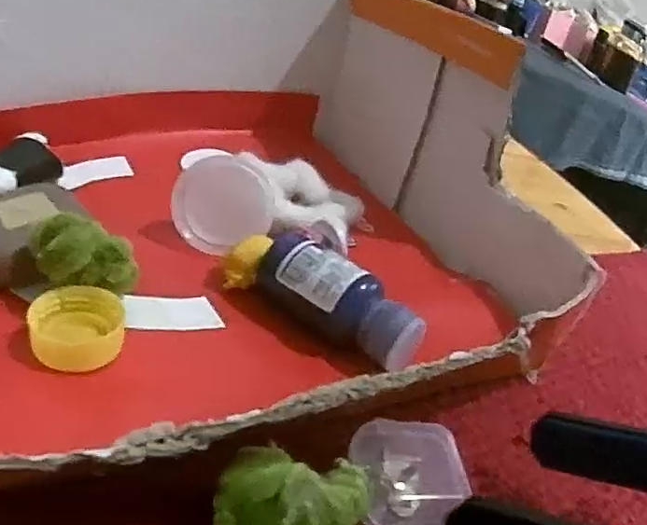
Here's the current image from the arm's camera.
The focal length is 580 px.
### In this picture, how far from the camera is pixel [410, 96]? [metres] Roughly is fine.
0.29

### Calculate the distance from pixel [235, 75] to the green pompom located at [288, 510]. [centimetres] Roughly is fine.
26

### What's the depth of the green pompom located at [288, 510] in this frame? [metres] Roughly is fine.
0.12

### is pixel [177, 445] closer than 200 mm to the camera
yes

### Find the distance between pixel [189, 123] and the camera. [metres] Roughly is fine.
0.31

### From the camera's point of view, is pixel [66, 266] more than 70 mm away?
yes

